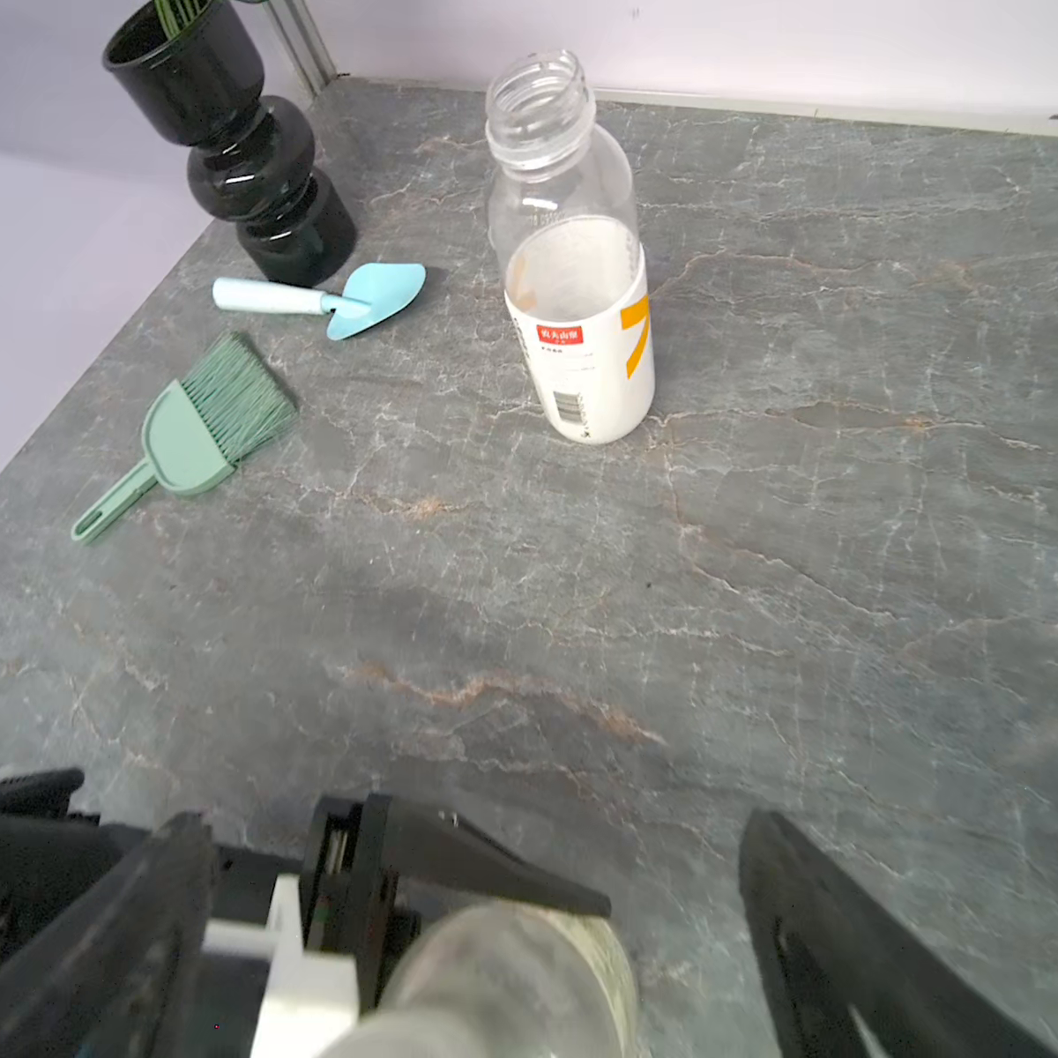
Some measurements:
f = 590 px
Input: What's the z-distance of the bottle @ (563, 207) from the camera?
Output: around 23.6 cm
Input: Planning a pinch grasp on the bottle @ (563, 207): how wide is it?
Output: around 6.0 cm
